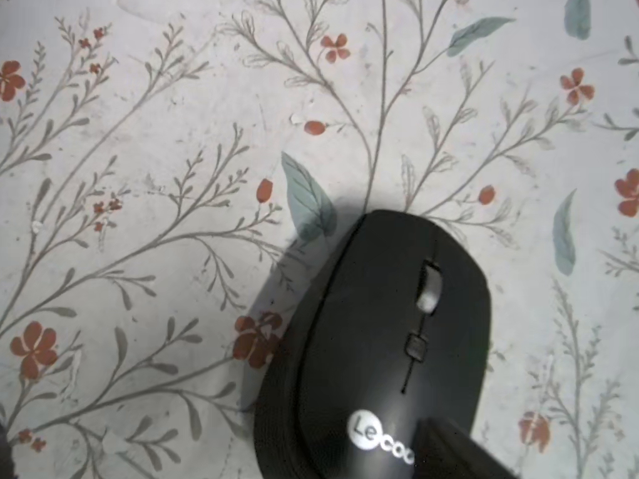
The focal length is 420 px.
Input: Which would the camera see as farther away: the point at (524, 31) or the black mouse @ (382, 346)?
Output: The point at (524, 31).
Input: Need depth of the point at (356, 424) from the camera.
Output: Roughly 12.7 cm.
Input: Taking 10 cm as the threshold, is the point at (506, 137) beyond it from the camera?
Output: Yes.
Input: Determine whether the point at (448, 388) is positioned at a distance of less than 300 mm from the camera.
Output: Yes.
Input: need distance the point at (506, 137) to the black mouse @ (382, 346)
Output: Roughly 10.3 cm.
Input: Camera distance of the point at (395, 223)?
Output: Roughly 15.3 cm.
